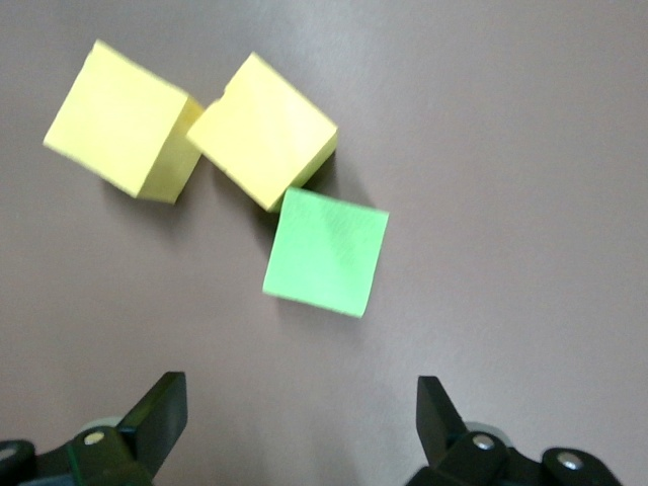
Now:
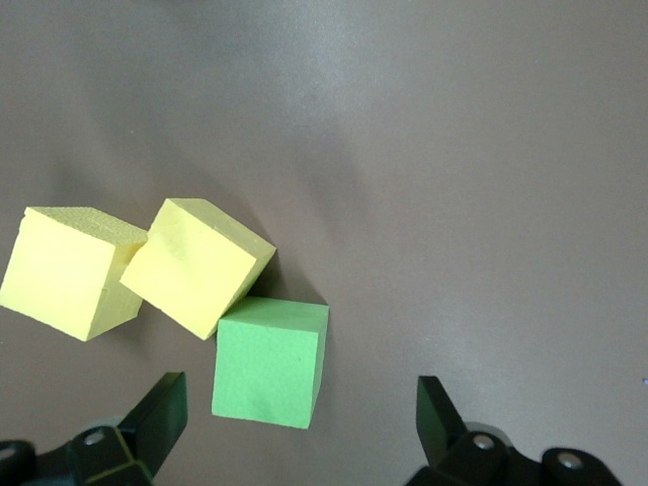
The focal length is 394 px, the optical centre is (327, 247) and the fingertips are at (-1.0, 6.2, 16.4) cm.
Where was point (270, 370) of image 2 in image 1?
[332, 249]
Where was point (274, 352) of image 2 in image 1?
[340, 231]
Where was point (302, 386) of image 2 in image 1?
[363, 270]
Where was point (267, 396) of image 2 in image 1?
[325, 277]
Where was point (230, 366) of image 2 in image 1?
[291, 240]
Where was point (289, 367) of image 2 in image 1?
[353, 247]
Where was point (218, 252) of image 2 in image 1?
[297, 116]
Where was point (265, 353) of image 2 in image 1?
[330, 231]
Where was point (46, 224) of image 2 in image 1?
[113, 64]
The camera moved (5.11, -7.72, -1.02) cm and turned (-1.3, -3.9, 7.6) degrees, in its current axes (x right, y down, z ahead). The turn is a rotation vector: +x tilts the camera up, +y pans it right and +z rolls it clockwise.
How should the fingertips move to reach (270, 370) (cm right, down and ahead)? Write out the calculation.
In image 1: (332, 249)
Lens distortion: small
Corrected for the turn = (332, 249) rotated by (1.3, 3.9, -7.6) degrees = (358, 238)
Parallax in y = 238 - 370 = -132 px
Pixels from centre = 238 - 247 = -9 px
Depth = (focal length · move down - pixels from centre · move ahead) / parallax = (394 · (-7.72) - (-9) · (-1.02)) / (-132) = (-3041.68 - 9.18) / (-132) = -3050.86 / (-132) = 23.1 cm
Right of the camera = (x - centre x) · depth / focal length = (270 - 327) · 23.1 / 394 = -3.3 cm
Down from the camera = (y - centre y) · depth / focal length = (370 - 247) · 23.1 / 394 = 7.2 cm
Offset = (right, down, depth) - fingertips = (-3.3, 7.2, 23.1) - (-1.0, 6.2, 16.4) = (-2.3, 1.0, 6.7) cm
Between the fingers? no
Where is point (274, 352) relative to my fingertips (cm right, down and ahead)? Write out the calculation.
In image 1: (340, 231)
Lens distortion: small
Corrected for the turn = (340, 231) rotated by (1.3, 3.9, -7.6) degrees = (364, 219)
Parallax in y = 219 - 352 = -133 px
Pixels from centre = 219 - 247 = -28 px
Depth = (focal length · move down - pixels from centre · move ahead) / parallax = (394 · (-7.72) - (-28) · (-1.02)) / (-133) = (-3041.68 - 28.56) / (-133) = -3070.24 / (-133) = 23.1 cm
Right of the camera = (x - centre x) · depth / focal length = (274 - 327) · 23.1 / 394 = -3.1 cm
Down from the camera = (y - centre y) · depth / focal length = (352 - 247) · 23.1 / 394 = 6.2 cm
Offset = (right, down, depth) - fingertips = (-3.1, 6.2, 23.1) - (-1.0, 6.2, 16.4) = (-2.1, 0.0, 6.7) cm
Between the fingers? no
